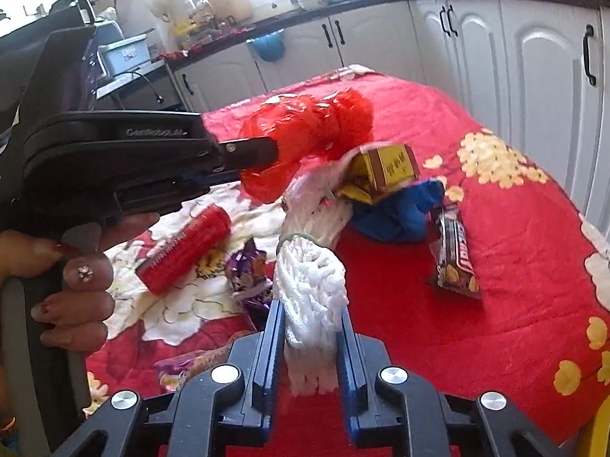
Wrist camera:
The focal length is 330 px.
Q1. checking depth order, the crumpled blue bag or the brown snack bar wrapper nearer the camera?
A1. the brown snack bar wrapper

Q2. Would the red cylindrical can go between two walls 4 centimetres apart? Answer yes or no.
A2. yes

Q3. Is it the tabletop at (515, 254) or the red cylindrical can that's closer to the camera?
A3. the tabletop

